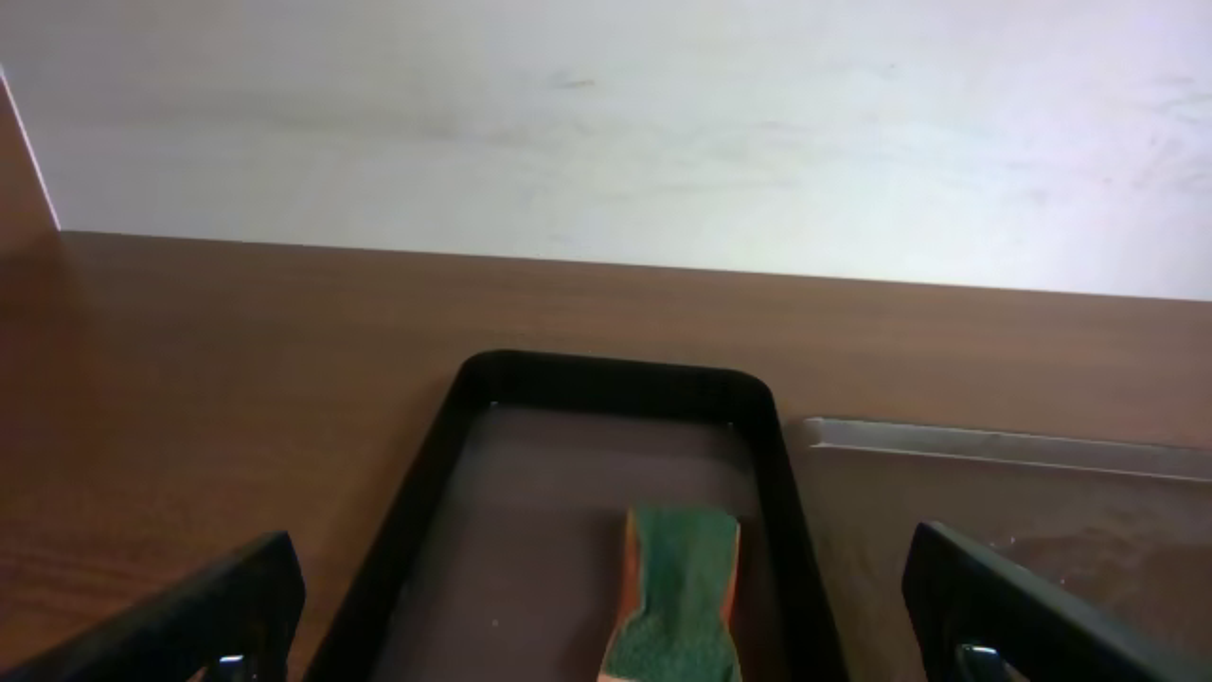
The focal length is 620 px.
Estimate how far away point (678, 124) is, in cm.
56.5
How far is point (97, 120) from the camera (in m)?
0.58
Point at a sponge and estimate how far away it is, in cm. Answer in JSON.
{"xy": [671, 643], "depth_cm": 23.7}
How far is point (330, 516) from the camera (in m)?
0.32
